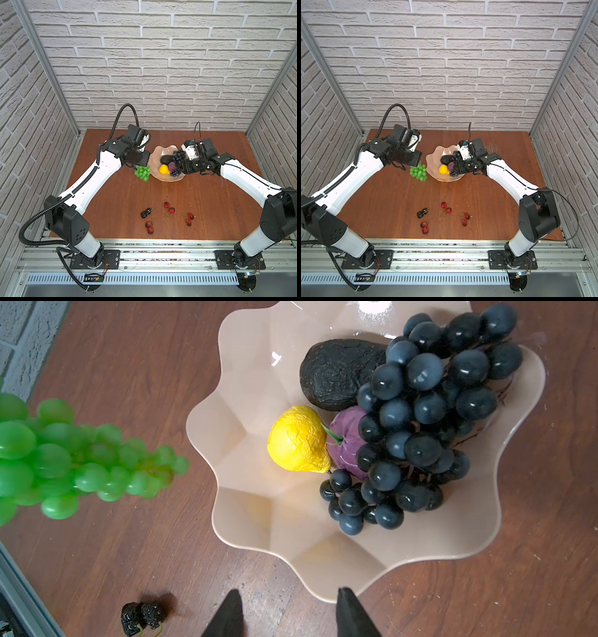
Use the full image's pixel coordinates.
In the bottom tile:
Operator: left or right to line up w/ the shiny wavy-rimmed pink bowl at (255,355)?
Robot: left
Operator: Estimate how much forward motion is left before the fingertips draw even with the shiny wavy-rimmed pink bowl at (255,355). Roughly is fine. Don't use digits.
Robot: twenty-one centimetres
